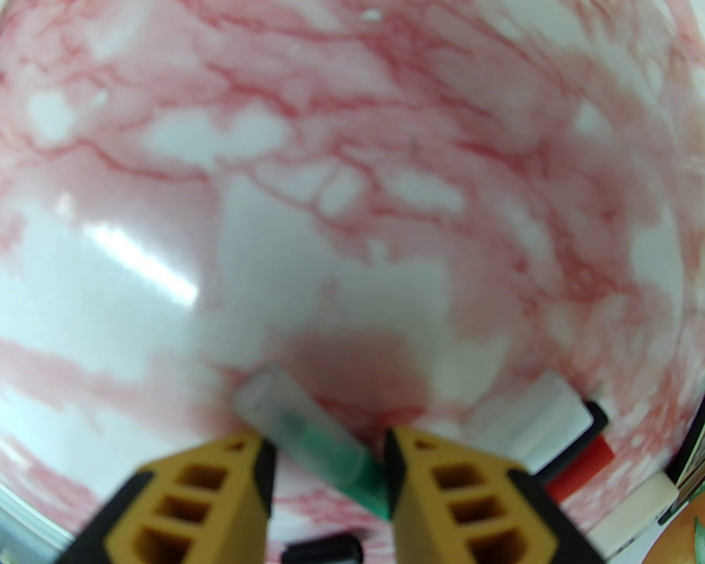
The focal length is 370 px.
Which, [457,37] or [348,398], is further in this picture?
[348,398]

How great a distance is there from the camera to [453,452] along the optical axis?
0.071 m

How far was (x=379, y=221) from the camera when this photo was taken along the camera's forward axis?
0.249ft

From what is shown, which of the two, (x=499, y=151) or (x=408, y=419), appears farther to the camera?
(x=408, y=419)

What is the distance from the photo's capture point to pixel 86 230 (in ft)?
0.231

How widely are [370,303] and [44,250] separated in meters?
0.083

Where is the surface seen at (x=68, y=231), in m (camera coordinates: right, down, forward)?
(-0.063, -0.008, 0.070)

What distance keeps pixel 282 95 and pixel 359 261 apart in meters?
0.038

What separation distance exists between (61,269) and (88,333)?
0.060 ft

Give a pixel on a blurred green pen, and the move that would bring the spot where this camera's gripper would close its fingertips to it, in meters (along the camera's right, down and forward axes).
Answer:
[308, 435], offset (-0.008, -0.009, -0.009)

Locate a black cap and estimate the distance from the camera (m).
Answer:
[321, 551], 0.107 m

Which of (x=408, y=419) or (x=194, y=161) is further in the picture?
(x=408, y=419)

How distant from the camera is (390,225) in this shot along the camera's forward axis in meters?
0.077

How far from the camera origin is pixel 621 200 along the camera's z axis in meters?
0.079

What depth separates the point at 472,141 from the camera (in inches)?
2.84

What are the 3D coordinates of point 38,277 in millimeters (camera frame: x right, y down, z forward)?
(-77, 3, 72)

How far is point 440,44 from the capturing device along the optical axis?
65 mm

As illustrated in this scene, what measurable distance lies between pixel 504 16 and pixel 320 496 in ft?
0.483

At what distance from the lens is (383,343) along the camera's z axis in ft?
0.280
